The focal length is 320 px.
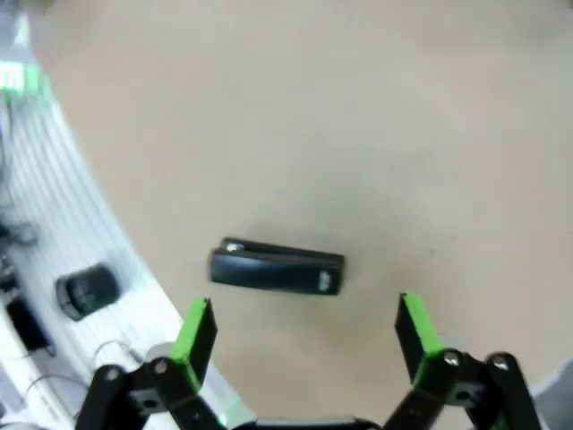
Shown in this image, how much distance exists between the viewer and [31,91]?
0.52 m

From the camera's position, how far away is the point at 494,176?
0.852 ft

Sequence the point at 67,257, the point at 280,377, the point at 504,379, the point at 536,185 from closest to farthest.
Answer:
the point at 504,379, the point at 536,185, the point at 280,377, the point at 67,257

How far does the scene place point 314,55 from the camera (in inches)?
11.06

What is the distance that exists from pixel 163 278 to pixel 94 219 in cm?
28.2

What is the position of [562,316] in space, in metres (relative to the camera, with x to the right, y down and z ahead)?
(0.302, 0.104, 0.254)

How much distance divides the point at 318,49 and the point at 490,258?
257 millimetres

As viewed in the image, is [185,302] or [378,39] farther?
[185,302]

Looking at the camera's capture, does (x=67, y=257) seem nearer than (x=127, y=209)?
No

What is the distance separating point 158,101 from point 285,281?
231 mm

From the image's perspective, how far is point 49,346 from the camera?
1.912ft

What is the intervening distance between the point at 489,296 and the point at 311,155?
0.22 meters

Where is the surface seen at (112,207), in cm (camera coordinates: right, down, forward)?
(-20.4, -1.6, 34.6)

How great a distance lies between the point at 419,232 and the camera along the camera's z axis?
0.922 feet

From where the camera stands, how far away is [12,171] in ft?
1.84

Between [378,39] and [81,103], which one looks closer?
[378,39]

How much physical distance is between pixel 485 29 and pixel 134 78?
381 mm

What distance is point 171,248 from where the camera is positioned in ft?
1.10

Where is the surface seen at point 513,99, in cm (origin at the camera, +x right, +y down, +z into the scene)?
(21.8, -11.7, 24.5)

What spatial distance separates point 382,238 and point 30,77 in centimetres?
76.5

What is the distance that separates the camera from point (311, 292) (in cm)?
27.0

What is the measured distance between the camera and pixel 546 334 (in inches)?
10.23

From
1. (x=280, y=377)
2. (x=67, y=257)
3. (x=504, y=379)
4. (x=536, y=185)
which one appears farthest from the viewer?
(x=67, y=257)
